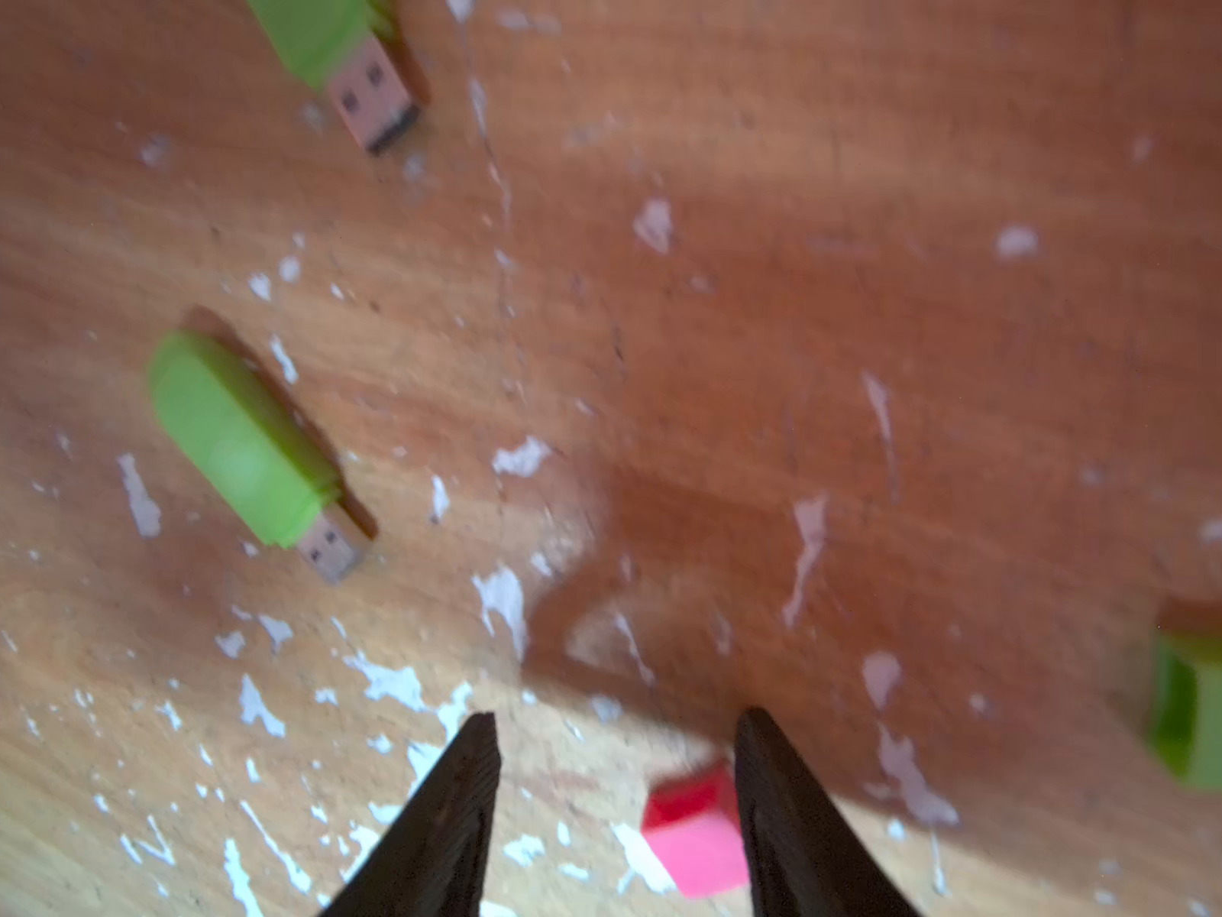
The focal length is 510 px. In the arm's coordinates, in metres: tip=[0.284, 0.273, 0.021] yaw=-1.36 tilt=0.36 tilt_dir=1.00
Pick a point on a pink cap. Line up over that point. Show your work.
Pink cap: pixel (693, 831)
Going straight down, the gripper lands at: (632, 711)
Gap right in the picture ≈ 0.013 m
Gap up in the picture ≈ -0.019 m
Picture right, in the arm's axes = (cos(yaw), sin(yaw)) = (cos(-1.36), sin(-1.36)) = (0.209, -0.978)
Picture up, in the arm's axes = (-sin(yaw), cos(yaw)) = (0.978, 0.209)
Move = gap right · picture right + gap up · picture up = 0.013 · (0.209, -0.978) + (-0.019) · (0.978, 0.209) = (-0.016, -0.017) m
Target = tip + move = (0.284, 0.273) + (-0.016, -0.017) = (0.268, 0.256) m
Length of the move = √((-0.016)² + (-0.017)²) = 0.023 m
Lined up already (within 0.02 m)? 0.023 ≥ 0.02, so no
